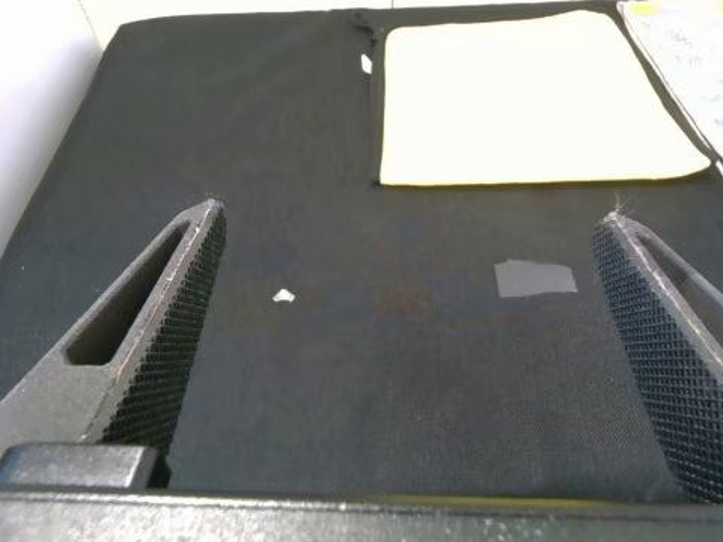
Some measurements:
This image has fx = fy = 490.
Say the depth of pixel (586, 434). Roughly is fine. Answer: 33 centimeters from the camera.
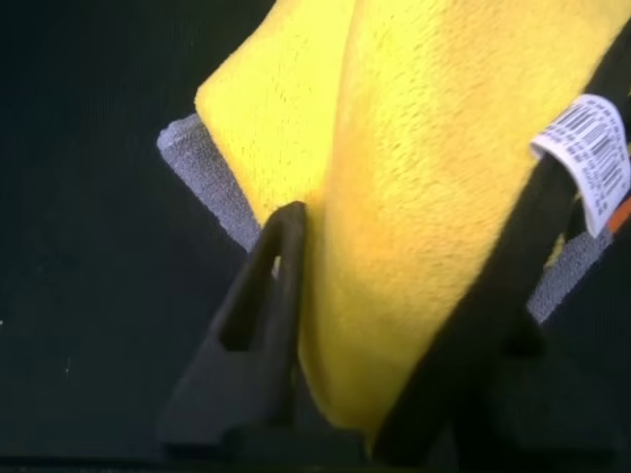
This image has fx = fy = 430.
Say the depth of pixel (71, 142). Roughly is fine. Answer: 22 centimeters from the camera.
